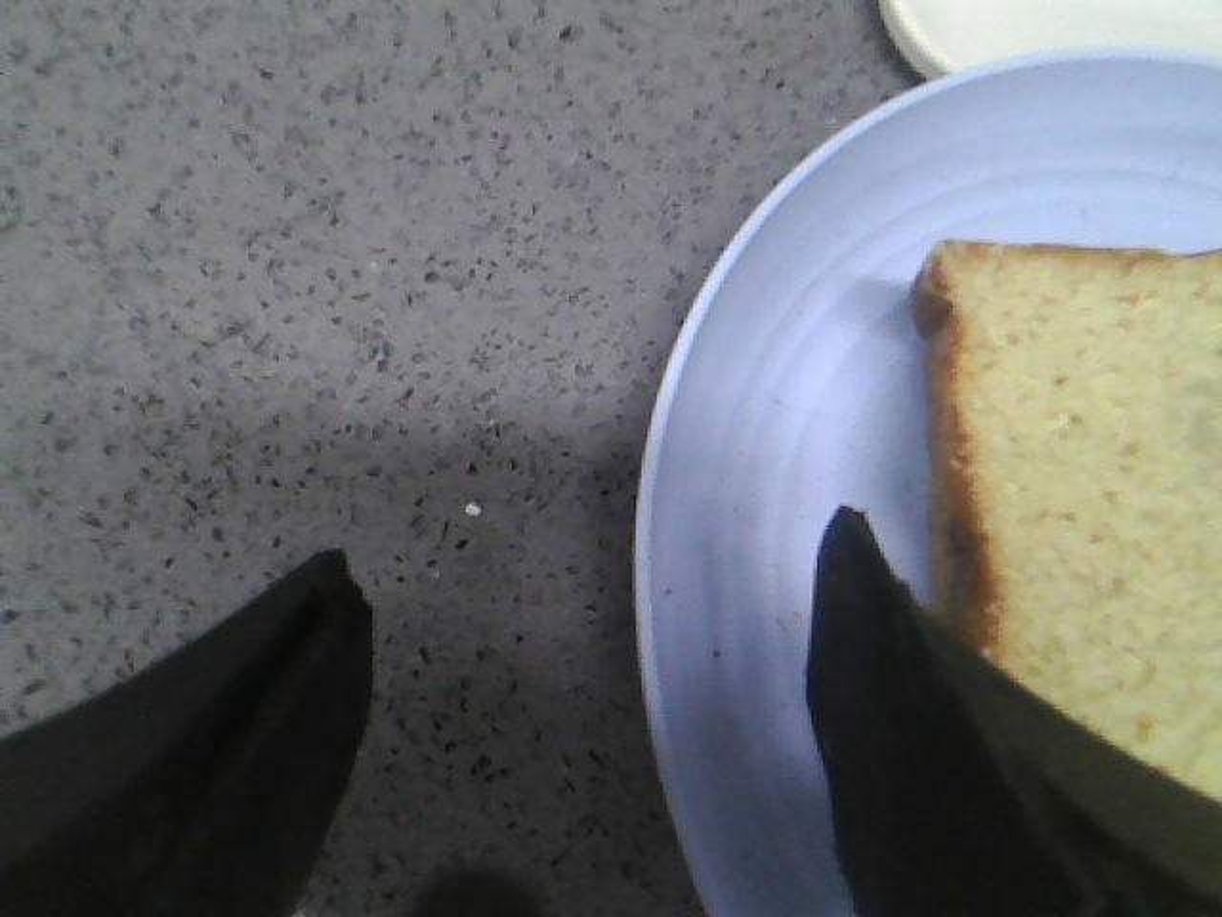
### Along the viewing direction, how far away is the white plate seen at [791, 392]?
188 mm

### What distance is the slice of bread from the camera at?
172 mm

